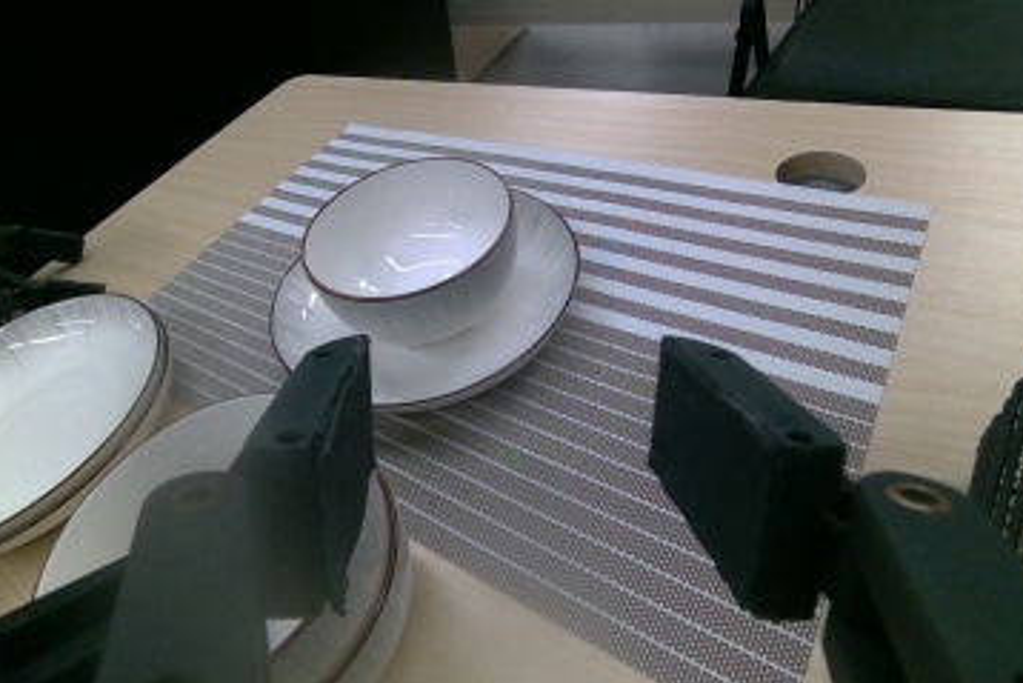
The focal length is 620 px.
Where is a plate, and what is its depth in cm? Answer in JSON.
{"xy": [432, 375], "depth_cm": 33.3}
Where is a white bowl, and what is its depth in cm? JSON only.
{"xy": [4, 435], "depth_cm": 38.0}
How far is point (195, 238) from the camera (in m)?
0.506
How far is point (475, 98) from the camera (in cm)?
55.7
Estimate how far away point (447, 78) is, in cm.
154.5
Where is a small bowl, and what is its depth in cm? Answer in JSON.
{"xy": [407, 247], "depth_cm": 35.7}
